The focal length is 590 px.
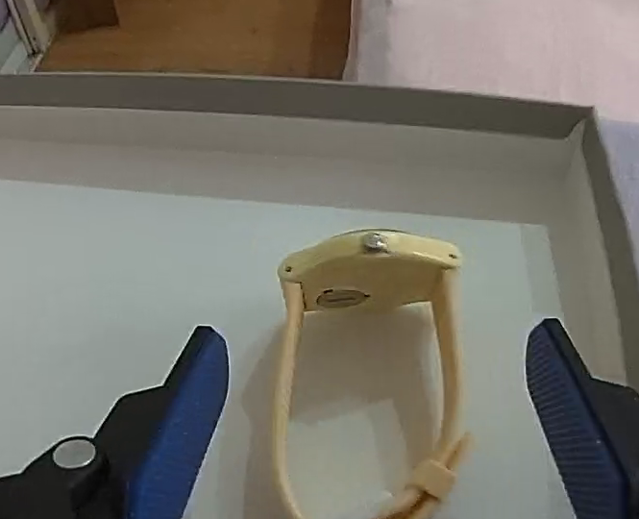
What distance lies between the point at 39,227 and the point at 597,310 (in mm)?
188

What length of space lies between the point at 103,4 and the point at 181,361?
159.4cm

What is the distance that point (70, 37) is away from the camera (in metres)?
1.46

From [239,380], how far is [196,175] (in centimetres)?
7.7

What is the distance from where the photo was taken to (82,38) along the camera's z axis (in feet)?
4.76

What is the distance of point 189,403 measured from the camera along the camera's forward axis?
10.0 centimetres

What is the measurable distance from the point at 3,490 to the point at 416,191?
15.7cm

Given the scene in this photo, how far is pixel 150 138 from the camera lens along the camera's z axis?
8.13 inches

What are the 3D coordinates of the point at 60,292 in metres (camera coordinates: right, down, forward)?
(-0.086, 0.013, 0.184)

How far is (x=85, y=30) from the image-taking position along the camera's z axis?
1476mm

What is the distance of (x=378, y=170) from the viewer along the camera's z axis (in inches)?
7.88

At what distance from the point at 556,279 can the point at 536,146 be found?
46mm

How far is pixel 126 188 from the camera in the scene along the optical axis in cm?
20.5

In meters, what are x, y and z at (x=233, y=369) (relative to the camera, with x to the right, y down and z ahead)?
(-0.025, 0.032, 0.169)

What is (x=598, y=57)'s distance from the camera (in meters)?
0.69

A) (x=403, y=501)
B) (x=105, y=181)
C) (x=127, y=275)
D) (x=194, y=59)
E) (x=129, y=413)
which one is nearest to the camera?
(x=129, y=413)

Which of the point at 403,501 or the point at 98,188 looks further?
the point at 98,188

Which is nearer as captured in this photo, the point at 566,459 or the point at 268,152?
the point at 566,459

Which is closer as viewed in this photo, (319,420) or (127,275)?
(319,420)

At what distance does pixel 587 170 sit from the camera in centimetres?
17.7

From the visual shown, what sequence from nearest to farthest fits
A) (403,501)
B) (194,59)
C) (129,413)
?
(129,413) < (403,501) < (194,59)

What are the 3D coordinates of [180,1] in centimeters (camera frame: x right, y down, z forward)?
(-40.2, -70.3, 150.9)

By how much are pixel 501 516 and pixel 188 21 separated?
60.54 inches
